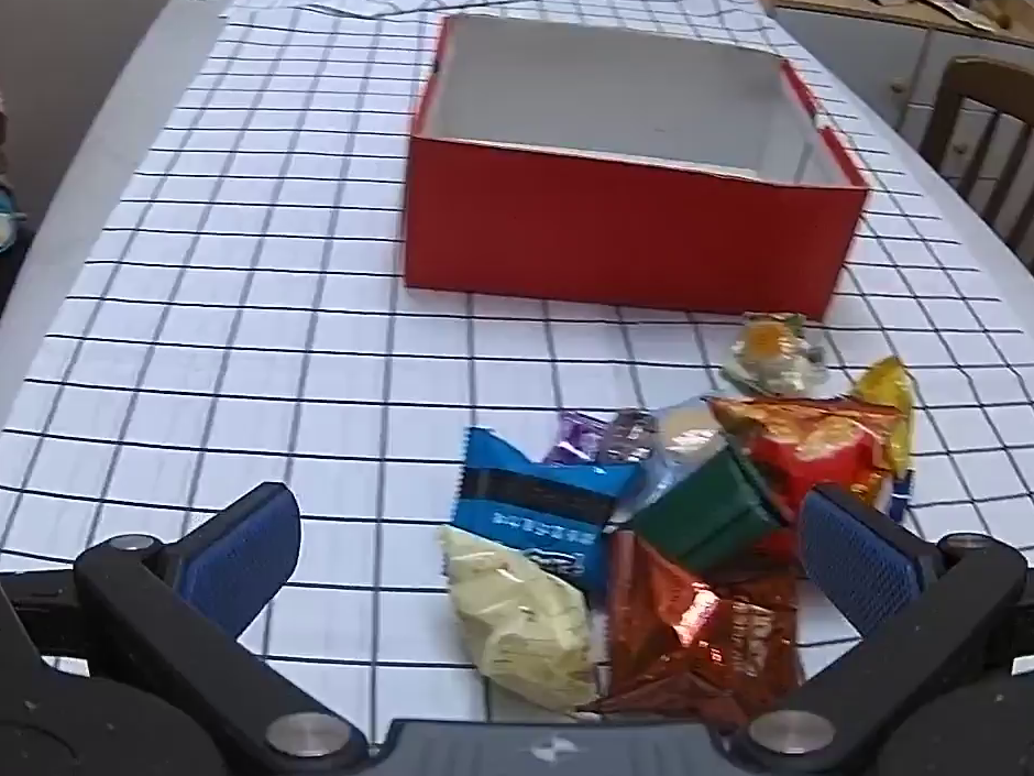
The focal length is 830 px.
Versus the dark foil-wrapped snack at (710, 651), is the red box at (574, 164) closer or farther in camera depth?
Options: farther | closer

farther

For the dark foil-wrapped snack to end up at the blue packet, does it shift right or left?
Options: left | right

left

In the camera image, is the dark foil-wrapped snack up or down from the red box at (574, 164)?
Options: up | down

down

In the frame, which way do you look from the dark foil-wrapped snack to find the blue packet: down or up?
Options: up | down

up

Does the red box at (574, 164) span less than 100 millimetres in width?
Options: No | Yes

No

